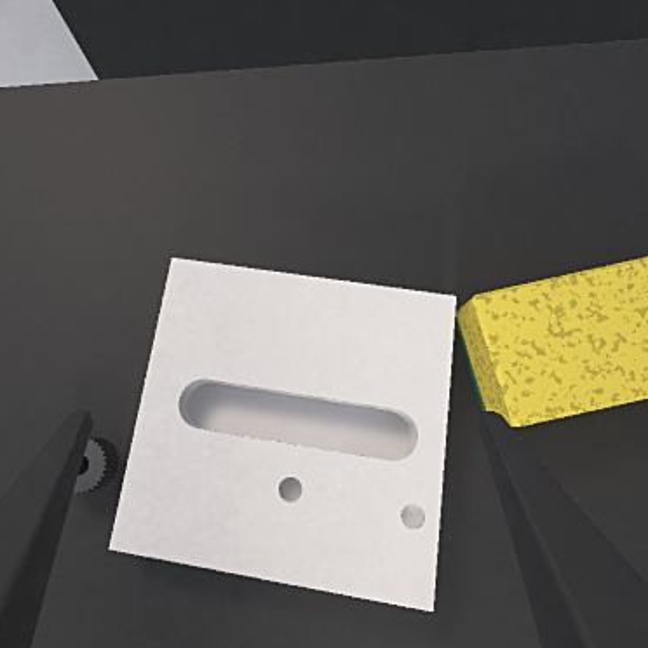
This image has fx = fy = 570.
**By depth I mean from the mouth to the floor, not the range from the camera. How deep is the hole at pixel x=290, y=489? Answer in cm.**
0.9

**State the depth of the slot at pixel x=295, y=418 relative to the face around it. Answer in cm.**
2.0

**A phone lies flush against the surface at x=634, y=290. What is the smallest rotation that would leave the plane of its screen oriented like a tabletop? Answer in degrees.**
0

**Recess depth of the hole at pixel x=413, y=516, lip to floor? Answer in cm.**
0.4

